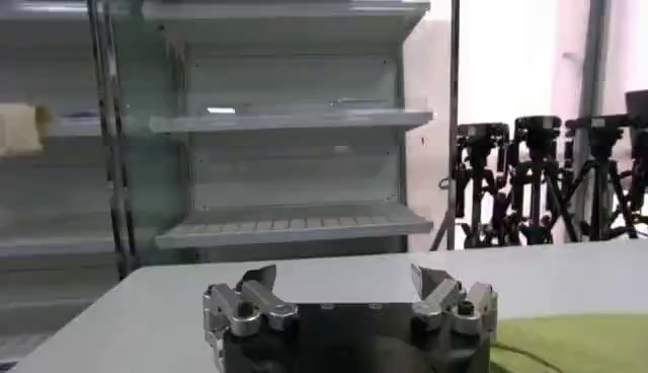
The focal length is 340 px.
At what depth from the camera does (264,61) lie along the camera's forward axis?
4.494 ft

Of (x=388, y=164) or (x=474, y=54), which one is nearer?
(x=388, y=164)

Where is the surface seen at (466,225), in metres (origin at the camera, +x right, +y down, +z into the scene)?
(0.568, 0.140, 1.340)

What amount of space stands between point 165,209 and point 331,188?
649 mm

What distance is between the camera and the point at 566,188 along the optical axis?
1.463 m

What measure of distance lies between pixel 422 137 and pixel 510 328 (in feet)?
3.728

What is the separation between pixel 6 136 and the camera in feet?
3.156

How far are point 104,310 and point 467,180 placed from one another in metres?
1.221

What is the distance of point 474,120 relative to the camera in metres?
1.658

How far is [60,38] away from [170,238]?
76.4 cm

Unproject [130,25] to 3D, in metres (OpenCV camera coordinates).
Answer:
(-0.553, -0.467, 0.940)

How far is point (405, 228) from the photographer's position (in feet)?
3.633

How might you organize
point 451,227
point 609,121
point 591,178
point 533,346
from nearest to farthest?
point 533,346 < point 451,227 < point 609,121 < point 591,178

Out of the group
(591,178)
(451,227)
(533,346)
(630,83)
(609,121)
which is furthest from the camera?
(630,83)

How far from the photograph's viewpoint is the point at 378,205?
4.550ft

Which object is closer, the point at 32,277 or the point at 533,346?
the point at 533,346

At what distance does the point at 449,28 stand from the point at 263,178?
2.923 feet

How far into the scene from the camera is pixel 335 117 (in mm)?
1046

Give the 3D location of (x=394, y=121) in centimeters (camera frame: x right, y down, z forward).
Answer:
(22.0, -22.1, 106.3)

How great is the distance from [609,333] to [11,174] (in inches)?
72.21

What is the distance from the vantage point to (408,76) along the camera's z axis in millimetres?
1433

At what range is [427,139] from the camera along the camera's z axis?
1.435m

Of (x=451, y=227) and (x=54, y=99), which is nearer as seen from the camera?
(x=451, y=227)
